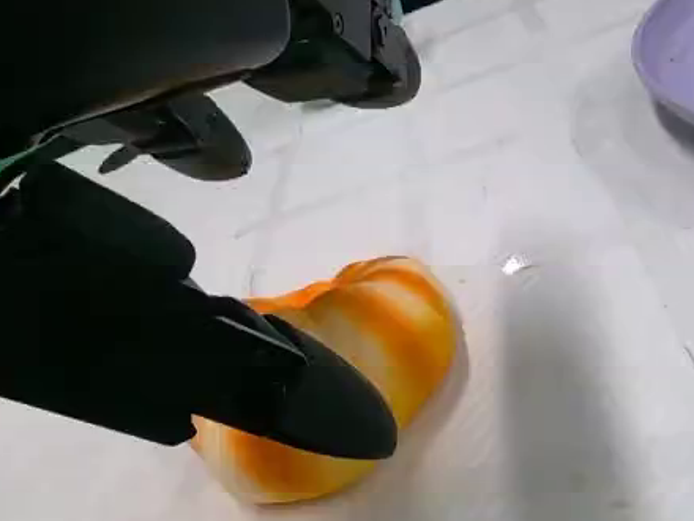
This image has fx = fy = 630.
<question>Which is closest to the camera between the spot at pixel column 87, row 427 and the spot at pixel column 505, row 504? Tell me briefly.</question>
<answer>It's the spot at pixel column 505, row 504.</answer>
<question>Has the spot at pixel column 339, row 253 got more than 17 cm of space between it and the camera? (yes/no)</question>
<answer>Yes.</answer>
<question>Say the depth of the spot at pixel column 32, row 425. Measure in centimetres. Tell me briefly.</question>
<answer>About 31.3 cm.</answer>
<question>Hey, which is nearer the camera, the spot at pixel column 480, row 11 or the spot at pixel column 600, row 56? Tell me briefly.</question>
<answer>That's the spot at pixel column 600, row 56.</answer>
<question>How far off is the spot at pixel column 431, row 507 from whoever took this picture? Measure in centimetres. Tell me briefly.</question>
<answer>Roughly 19.0 cm.</answer>
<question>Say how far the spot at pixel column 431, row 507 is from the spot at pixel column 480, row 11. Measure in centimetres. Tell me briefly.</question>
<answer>Roughly 39.5 cm.</answer>
